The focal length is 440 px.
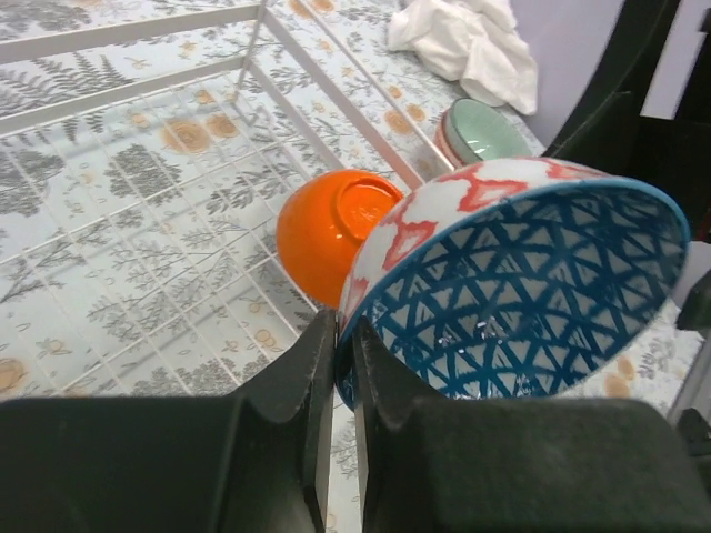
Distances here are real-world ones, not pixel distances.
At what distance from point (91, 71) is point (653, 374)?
2.279 feet

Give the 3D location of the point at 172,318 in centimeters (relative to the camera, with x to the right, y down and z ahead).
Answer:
(-12.8, 3.5, 32.1)

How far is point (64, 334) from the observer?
28.7cm

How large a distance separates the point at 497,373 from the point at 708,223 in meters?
0.112

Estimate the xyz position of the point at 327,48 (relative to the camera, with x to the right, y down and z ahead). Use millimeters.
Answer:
(-25, -281, 547)

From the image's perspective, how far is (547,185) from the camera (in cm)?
11.0

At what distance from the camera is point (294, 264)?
31.9 centimetres

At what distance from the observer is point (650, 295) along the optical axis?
0.497 ft

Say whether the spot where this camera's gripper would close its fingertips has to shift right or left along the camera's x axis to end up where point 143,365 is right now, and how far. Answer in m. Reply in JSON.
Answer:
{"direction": "left", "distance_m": 0.138}

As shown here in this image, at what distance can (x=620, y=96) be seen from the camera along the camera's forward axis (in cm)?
18.3

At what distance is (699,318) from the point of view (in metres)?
0.119

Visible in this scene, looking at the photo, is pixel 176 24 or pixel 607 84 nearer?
pixel 607 84

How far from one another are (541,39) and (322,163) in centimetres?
43.9

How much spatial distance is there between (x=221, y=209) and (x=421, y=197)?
0.935 ft

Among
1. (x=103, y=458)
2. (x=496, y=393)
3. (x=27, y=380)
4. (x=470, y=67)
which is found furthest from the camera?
(x=470, y=67)

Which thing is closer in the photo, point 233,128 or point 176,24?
point 176,24

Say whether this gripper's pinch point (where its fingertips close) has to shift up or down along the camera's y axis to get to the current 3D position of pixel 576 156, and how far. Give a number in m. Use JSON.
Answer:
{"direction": "up", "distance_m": 0.067}

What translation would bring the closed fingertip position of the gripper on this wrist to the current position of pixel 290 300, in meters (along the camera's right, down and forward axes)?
(-0.046, 0.007, 0.219)

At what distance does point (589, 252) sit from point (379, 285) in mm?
96

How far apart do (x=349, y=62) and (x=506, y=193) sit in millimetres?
508

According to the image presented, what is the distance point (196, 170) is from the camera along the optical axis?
1.268 feet

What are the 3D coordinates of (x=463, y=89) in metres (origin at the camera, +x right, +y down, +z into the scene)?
(0.172, -0.267, 0.638)

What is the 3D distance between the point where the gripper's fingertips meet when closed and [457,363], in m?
0.068

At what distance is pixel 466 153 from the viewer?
447mm

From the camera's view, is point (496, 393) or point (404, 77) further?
point (404, 77)

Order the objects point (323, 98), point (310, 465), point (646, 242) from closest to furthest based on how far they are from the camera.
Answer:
point (310, 465) → point (646, 242) → point (323, 98)

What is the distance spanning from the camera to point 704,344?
0.607m
